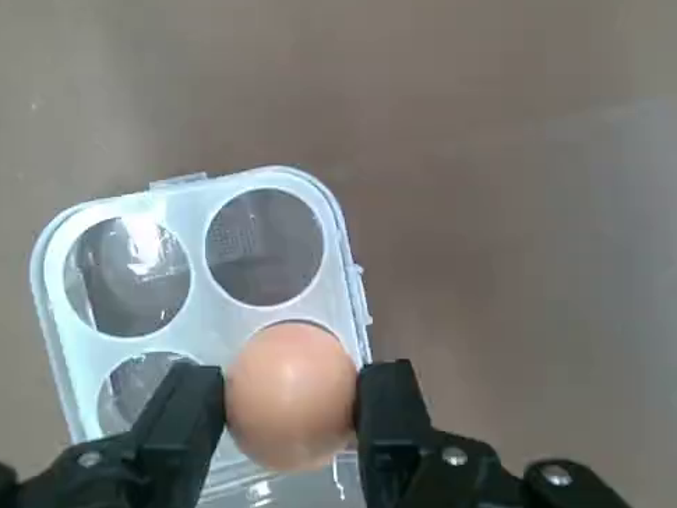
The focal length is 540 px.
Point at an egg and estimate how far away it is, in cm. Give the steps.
Pixel: (291, 394)
Endpoints: (291, 321), (291, 469)
Size in pixels = 469 - 321 = 148 px
Real size ~ 3.4 cm
Depth = focal length * real size / size in pixels = 540 * 3.4 / 148 = 12.4 cm
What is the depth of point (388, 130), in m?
0.22
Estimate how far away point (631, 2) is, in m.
0.24
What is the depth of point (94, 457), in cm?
9.7
